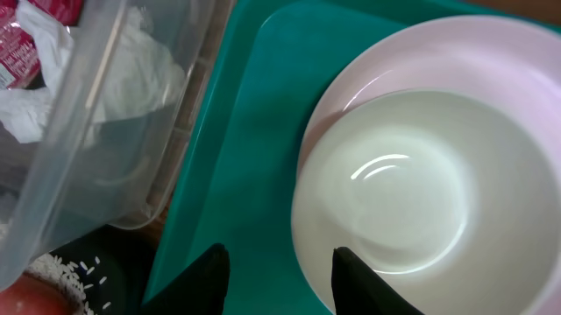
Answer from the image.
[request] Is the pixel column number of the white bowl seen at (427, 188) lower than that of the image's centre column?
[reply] No
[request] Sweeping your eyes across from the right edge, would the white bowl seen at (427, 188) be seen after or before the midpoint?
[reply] Before
